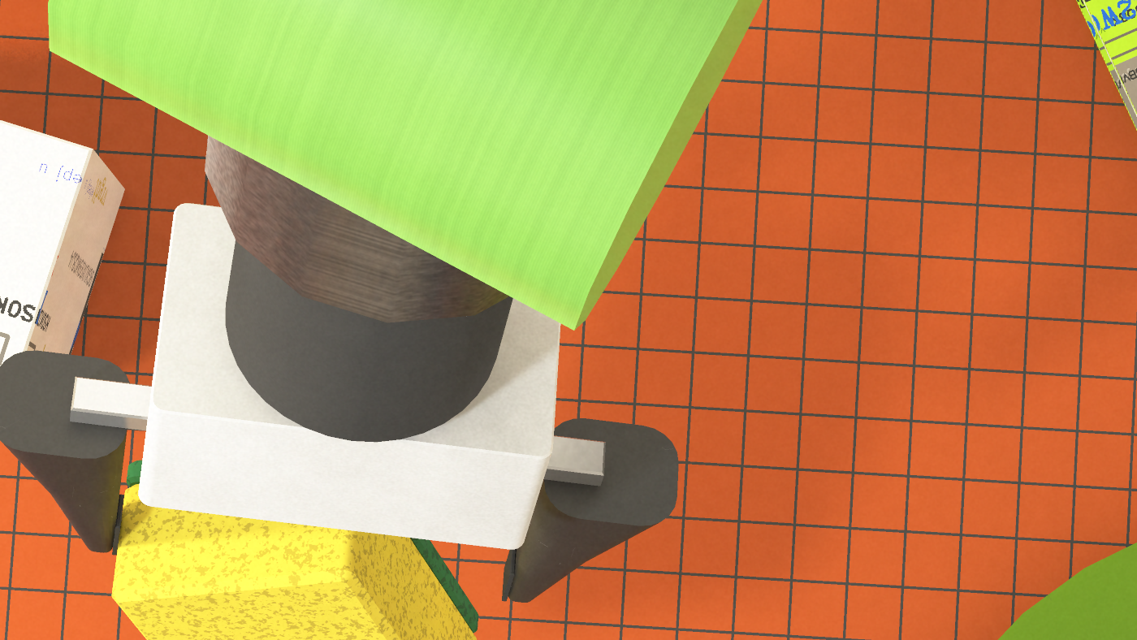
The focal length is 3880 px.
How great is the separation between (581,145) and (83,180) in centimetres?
38.0

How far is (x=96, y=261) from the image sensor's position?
110.0 centimetres

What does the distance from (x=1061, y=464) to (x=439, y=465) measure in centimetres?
31.8

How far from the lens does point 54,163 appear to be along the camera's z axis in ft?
3.388

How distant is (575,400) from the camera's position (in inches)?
43.57

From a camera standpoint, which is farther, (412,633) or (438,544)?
(438,544)

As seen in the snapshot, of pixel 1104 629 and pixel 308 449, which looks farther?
pixel 1104 629

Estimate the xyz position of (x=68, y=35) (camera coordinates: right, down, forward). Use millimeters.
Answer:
(-91, -52, 709)

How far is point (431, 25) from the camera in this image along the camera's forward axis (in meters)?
0.676

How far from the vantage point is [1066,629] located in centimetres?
108.6

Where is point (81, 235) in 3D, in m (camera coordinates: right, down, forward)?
(-0.133, -0.023, 1.060)

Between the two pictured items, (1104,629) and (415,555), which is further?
(1104,629)

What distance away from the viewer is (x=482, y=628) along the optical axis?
1.100 metres

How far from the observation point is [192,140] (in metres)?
1.114

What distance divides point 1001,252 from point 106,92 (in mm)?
261

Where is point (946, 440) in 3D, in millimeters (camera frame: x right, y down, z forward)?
(108, 34, 1106)

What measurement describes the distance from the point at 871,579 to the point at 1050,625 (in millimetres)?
53

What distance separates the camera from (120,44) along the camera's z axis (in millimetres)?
700

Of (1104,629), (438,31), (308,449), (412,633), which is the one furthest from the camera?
(1104,629)

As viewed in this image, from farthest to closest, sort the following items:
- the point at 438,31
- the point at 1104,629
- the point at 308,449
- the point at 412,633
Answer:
1. the point at 1104,629
2. the point at 412,633
3. the point at 308,449
4. the point at 438,31

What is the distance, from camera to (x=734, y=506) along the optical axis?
3.621 ft

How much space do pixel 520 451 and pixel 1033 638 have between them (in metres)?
0.296

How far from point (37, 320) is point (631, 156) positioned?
0.387 m
